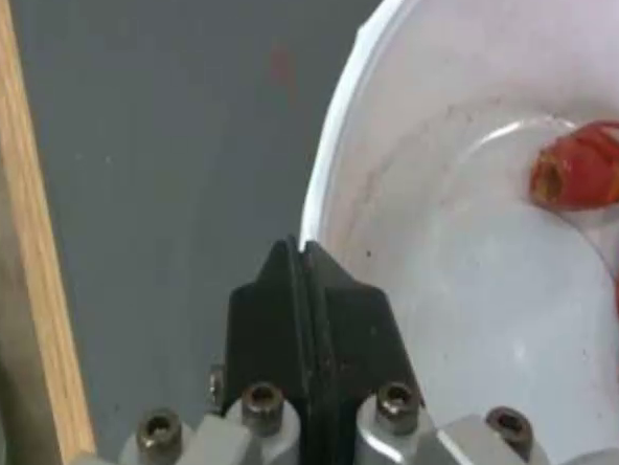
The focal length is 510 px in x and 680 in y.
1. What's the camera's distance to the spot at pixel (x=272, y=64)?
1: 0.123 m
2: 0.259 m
2
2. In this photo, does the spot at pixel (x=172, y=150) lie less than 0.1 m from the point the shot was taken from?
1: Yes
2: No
2
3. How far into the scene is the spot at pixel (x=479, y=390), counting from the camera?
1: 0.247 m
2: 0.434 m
1
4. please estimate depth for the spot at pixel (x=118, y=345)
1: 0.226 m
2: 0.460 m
1
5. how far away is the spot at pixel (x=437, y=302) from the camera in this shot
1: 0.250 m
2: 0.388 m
1
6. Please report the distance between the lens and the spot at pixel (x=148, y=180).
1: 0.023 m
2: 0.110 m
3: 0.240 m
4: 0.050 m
3
